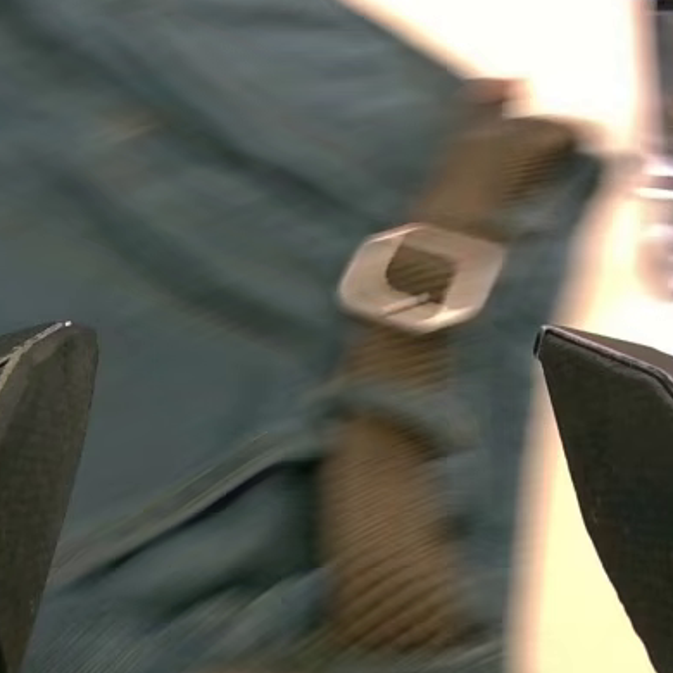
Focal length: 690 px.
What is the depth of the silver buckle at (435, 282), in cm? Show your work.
Actual size ≈ 5.4 cm
Edge pixels: (352, 258), (486, 298)
Size in pixels = √((486 - 352)² + (298 - 258)²) = 140 px
Depth = focal length · actual size / size in pixels = 690 · 5.4 / 140 = 26.6 cm
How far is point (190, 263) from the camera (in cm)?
24.8
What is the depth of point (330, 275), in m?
0.264
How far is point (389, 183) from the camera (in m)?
0.310
